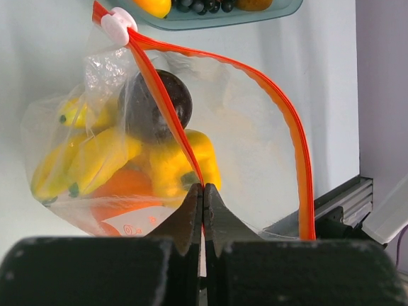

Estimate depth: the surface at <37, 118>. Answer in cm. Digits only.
29

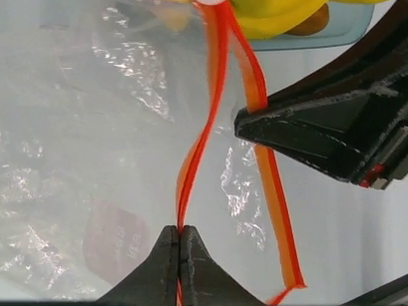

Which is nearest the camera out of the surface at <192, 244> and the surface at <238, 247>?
surface at <192, 244>

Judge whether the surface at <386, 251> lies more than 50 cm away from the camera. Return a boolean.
True

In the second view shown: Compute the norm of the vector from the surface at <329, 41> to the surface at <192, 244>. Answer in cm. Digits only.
40

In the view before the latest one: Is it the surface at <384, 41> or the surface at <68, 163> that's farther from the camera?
surface at <384, 41>

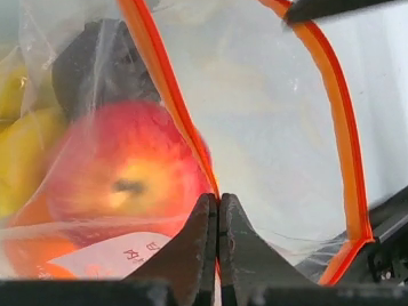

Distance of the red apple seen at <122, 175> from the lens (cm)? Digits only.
19

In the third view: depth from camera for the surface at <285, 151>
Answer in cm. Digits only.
50

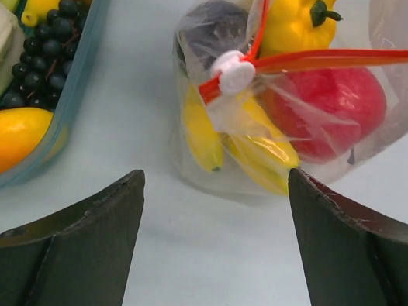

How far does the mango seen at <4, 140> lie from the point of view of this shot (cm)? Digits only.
26

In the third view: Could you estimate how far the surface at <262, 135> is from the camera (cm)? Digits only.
48

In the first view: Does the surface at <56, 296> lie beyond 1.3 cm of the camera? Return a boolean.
True

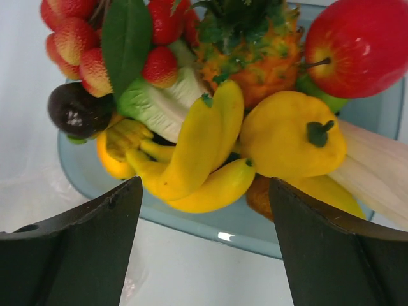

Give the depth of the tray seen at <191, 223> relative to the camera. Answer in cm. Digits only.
27

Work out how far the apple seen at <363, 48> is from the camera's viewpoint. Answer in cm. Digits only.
17

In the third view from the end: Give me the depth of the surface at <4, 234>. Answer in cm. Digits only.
21

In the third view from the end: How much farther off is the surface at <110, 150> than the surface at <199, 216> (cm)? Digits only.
7

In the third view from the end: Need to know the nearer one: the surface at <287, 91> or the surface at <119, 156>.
surface at <119, 156>

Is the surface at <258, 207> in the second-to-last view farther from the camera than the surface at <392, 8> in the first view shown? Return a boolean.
False

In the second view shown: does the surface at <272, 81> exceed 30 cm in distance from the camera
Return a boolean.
True

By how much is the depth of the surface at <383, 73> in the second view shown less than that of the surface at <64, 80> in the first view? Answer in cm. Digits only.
8

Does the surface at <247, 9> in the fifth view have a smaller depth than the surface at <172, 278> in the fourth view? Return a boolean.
True

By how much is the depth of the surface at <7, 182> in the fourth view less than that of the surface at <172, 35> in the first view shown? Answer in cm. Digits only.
15

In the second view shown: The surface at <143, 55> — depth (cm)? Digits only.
37

